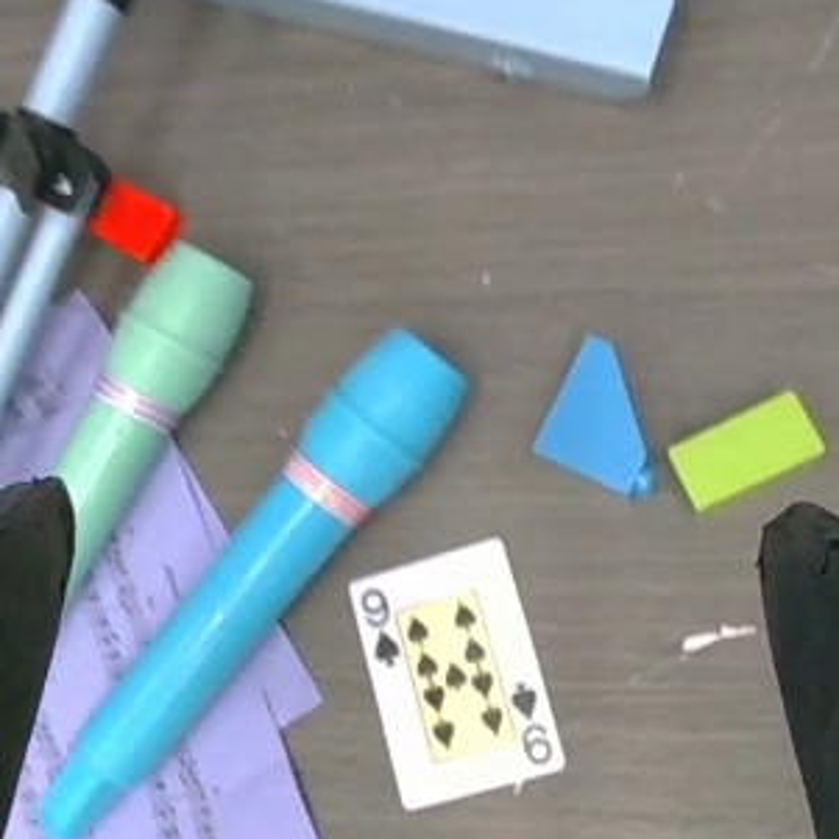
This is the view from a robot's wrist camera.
Q: Which of the green microphone located at (x=182, y=324) or the blue toy microphone located at (x=369, y=436) would a right-to-left scan of the image pass over second?
A: The green microphone
Q: Tap the card located at (x=444, y=636) on its right side, camera view. Does the card located at (x=444, y=636) end up farther or closer, relative to the green microphone located at (x=182, y=324)?
A: Closer
